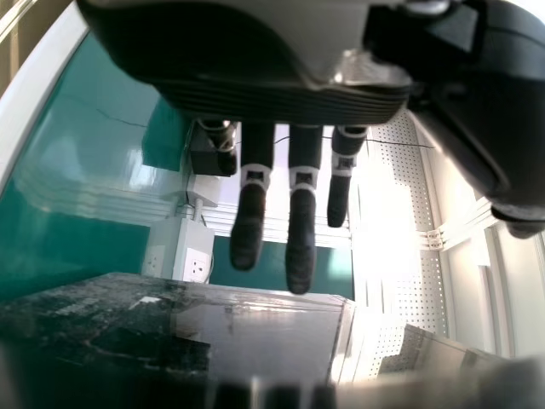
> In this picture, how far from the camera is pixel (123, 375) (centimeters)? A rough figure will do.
9 centimeters
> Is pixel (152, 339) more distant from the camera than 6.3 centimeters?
yes
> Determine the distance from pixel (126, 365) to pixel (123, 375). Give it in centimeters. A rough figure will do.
1 centimeter
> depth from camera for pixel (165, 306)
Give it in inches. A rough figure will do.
8 inches
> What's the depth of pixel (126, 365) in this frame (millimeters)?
102 millimeters
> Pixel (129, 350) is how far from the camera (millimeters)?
117 millimeters
